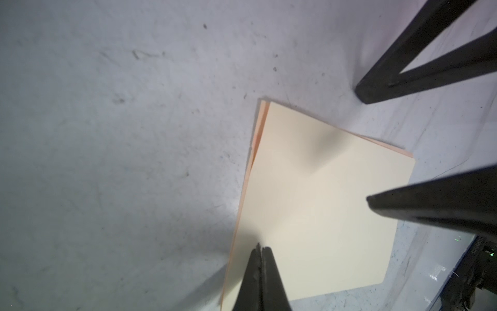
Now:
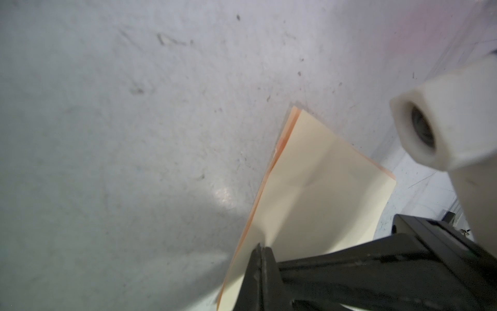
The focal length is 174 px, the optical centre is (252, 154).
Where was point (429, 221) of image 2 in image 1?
moved
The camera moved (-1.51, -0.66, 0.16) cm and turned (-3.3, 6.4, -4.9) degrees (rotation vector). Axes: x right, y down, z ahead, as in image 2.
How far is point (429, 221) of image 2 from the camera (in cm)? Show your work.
Same point in image 1: it moved, so can't triangulate
Depth by eye: about 10.2 cm
